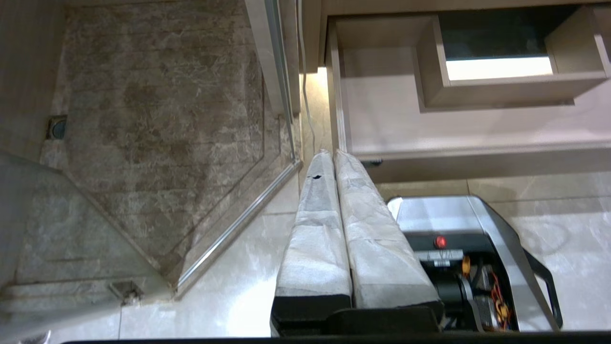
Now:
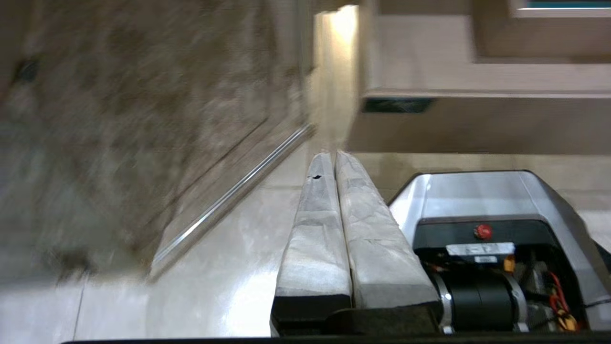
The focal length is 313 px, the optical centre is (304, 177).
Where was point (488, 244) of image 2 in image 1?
[444, 252]
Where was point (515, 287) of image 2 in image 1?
[466, 285]
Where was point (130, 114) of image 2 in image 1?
[148, 160]
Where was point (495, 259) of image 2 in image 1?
[449, 263]
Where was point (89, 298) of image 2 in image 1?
[128, 317]
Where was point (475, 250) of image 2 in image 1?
[434, 256]
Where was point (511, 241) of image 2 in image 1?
[461, 249]
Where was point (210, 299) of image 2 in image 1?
[227, 310]
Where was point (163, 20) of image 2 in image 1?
[169, 77]
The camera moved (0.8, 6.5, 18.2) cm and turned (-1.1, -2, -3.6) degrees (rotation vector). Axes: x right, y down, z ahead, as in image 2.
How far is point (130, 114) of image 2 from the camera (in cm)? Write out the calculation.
In image 1: (148, 160)
Lens distortion: small
Without the rotation = (148, 160) rotated by (1.1, 2, 3.6) degrees = (163, 145)
Disparity in x = 163 − 130 = 33 px
Pixels from centre = 163 − 304 = -141 px
Depth = (focal length × move right − pixels from centre × move ahead) ÷ disparity = (313 × 0.8 − (-141) × 18.2) ÷ 33 = (250.4 − (-2566.2)) ÷ 33 = 2816.6 ÷ 33 = 85.4 cm
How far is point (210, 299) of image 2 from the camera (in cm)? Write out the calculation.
In image 1: (227, 310)
Lens distortion: small
Without the rotation = (227, 310) rotated by (1.1, 2, 3.6) degrees = (231, 297)
Disparity in x = 231 − 210 = 21 px
Pixels from centre = 231 − 304 = -73 px
Depth = (focal length × move right − pixels from centre × move ahead) ÷ disparity = (313 × 0.8 − (-73) × 18.2) ÷ 21 = (250.4 − (-1328.6)) ÷ 21 = 1579 ÷ 21 = 75.2 cm
